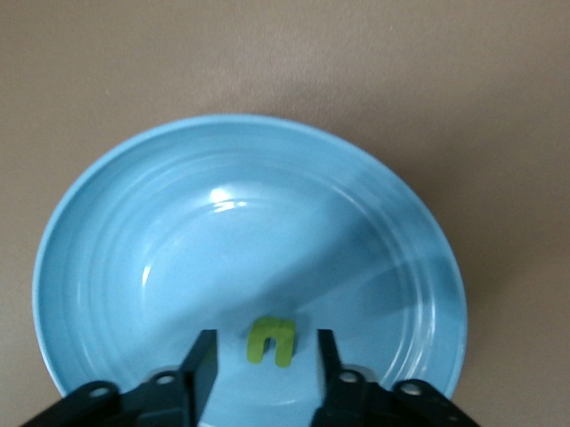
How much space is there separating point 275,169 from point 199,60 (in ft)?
0.196

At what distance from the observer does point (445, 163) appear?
157 millimetres

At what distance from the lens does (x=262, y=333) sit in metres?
0.171

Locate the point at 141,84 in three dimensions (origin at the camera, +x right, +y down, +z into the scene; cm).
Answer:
(-6.7, -6.1, 15.6)

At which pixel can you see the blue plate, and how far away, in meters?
[223,204], 0.160 meters

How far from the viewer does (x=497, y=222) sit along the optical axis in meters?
0.163

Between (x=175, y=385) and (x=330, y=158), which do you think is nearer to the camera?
(x=175, y=385)

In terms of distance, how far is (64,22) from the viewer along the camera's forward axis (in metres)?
0.152

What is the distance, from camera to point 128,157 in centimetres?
14.2

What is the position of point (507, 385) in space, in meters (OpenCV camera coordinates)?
(0.117, 0.090, 0.183)

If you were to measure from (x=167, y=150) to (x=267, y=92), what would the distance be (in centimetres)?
5.1

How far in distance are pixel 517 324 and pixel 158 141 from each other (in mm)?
193

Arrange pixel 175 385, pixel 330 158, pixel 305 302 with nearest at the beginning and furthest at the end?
1. pixel 175 385
2. pixel 330 158
3. pixel 305 302

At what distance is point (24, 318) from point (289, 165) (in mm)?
172

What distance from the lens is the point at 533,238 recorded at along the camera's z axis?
163 mm

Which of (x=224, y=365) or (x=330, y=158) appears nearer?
(x=330, y=158)

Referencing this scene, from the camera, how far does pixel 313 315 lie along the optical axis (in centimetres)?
17.1

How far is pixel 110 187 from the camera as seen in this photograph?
0.496ft
